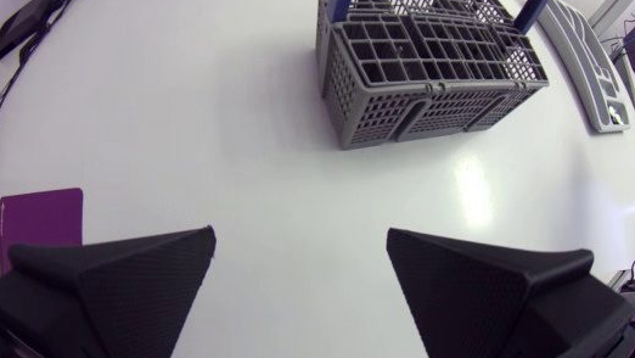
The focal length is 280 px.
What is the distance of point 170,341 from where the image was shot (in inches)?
2.62

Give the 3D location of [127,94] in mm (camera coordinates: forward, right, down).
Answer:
(287, -249, -109)

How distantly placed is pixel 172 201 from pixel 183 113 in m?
0.10

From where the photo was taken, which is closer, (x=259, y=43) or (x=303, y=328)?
(x=303, y=328)

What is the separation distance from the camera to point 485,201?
0.927ft

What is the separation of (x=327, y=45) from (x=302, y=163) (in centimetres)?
12.0

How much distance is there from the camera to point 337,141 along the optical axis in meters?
0.29

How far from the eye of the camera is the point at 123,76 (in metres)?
0.29

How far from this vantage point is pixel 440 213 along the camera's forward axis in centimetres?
27.5

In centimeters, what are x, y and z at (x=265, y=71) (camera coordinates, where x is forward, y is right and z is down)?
(30.6, -6.1, -12.8)

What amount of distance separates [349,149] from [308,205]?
71 mm

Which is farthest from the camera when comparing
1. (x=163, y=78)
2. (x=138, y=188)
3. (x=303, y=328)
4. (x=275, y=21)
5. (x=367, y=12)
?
(x=275, y=21)

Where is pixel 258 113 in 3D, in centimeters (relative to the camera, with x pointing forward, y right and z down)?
(29.0, -6.4, -7.1)

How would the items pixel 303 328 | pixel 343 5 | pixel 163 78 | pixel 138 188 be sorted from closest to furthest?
1. pixel 343 5
2. pixel 303 328
3. pixel 138 188
4. pixel 163 78

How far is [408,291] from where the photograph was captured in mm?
91

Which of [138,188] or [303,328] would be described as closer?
[303,328]

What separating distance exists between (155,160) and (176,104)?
0.07 meters

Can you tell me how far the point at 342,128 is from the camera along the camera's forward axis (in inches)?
10.18

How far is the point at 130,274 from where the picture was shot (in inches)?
2.05

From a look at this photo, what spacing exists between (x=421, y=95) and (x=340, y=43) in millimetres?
72

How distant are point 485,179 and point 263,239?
26.3 cm

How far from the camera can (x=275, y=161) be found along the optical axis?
277 mm

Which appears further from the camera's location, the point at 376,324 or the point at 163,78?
the point at 163,78
